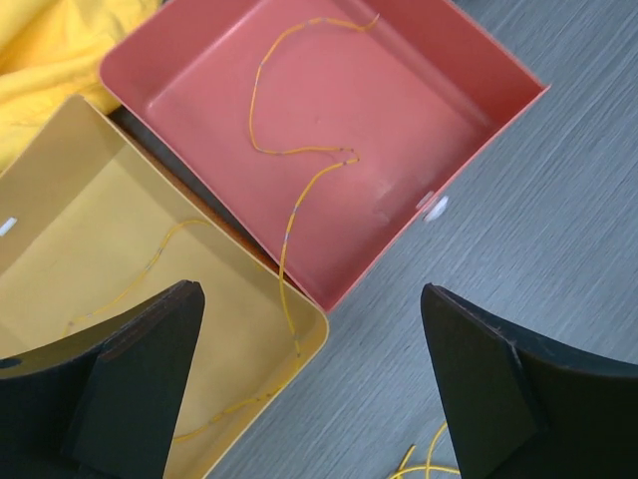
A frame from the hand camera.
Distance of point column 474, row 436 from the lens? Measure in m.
about 0.097 m

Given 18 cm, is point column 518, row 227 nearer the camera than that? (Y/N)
N

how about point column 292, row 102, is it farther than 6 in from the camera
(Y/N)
Y

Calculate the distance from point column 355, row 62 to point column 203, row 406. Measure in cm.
about 26.6 cm

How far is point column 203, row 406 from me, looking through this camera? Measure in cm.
about 26.4 cm

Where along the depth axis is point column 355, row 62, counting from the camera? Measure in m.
about 0.287 m

